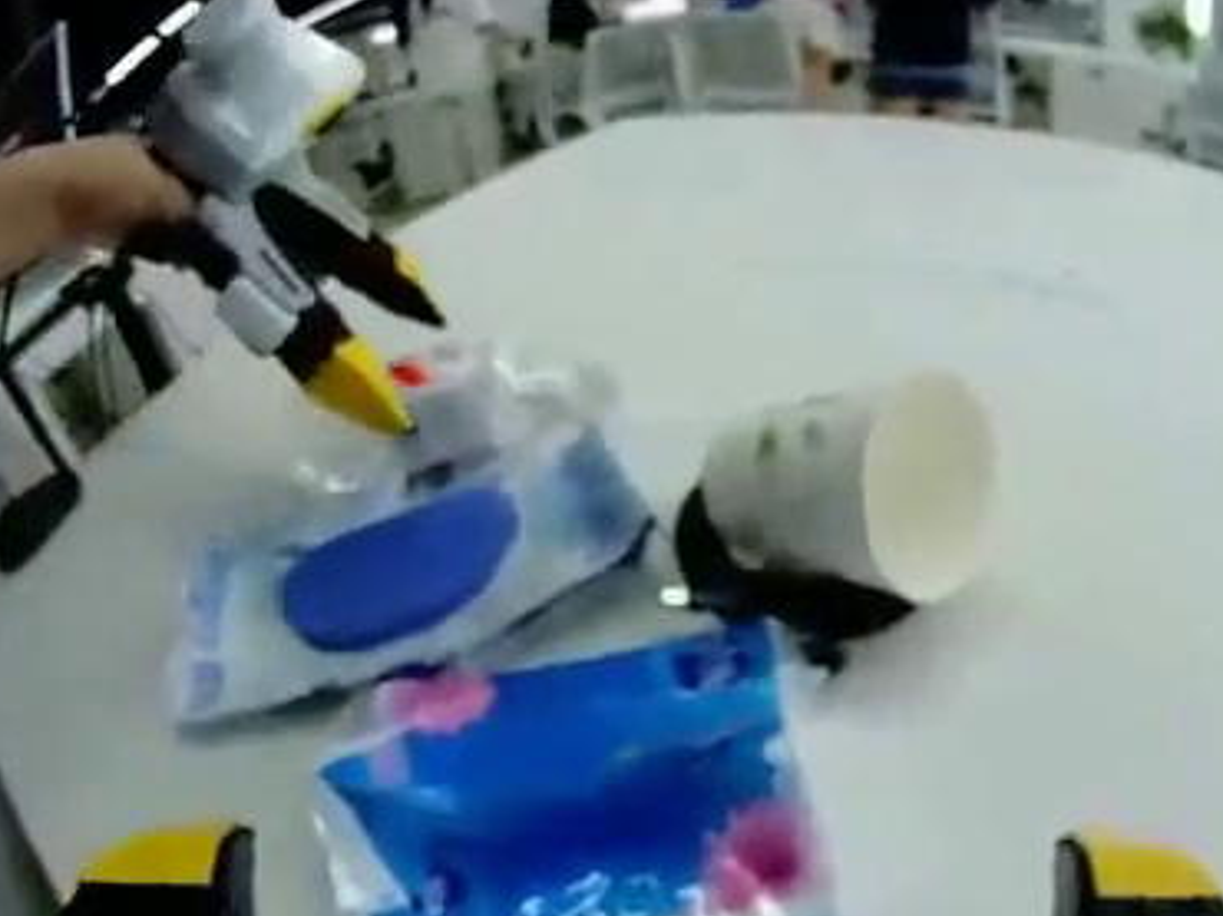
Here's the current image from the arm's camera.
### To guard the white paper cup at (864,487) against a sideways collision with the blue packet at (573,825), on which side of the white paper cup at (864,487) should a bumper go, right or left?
left

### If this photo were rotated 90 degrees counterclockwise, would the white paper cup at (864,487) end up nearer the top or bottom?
top

